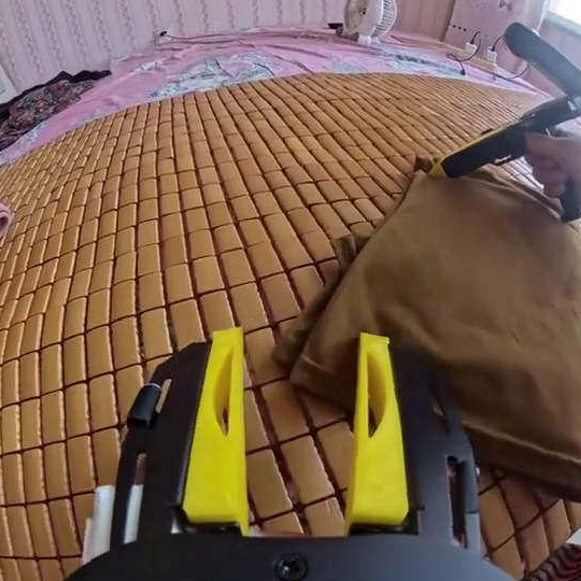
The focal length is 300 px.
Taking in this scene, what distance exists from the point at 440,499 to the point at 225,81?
837 mm

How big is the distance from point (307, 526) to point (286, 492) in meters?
0.03

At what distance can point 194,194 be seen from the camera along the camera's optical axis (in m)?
0.33

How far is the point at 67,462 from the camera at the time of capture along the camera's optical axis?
161mm

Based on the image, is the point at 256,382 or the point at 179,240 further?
the point at 179,240

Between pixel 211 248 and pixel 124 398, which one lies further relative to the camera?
pixel 211 248

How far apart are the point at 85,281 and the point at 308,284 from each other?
0.709 ft

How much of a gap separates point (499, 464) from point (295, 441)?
0.14m

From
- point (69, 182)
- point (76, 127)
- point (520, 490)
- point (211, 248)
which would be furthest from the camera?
point (76, 127)

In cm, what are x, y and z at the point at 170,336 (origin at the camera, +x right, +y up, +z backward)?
(-9.3, -3.3, -22.1)

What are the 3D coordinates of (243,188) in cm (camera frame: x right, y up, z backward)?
(-5.4, 11.7, -33.7)

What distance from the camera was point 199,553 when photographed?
4.1 cm

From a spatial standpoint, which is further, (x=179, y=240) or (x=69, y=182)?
(x=69, y=182)

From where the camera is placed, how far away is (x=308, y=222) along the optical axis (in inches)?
11.68

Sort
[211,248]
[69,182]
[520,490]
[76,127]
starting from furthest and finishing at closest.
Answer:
[76,127], [69,182], [211,248], [520,490]

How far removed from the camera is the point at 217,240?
0.927 ft

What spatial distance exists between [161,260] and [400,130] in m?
0.41

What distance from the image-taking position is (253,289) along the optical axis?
0.24 meters

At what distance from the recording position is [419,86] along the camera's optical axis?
2.030 feet

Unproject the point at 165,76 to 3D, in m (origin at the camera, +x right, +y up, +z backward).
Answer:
(-0.373, 0.646, -0.745)

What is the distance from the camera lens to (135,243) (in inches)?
11.38

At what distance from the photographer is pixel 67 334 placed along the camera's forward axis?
22.2cm

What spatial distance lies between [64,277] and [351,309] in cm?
28.9
